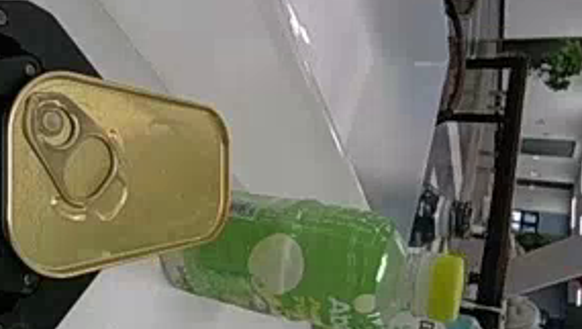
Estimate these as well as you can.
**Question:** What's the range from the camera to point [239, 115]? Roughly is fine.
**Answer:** About 0.23 m from the camera.

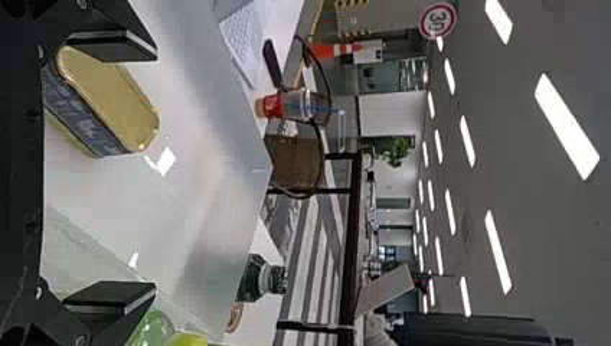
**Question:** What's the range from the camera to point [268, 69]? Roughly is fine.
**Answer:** About 1.05 m from the camera.

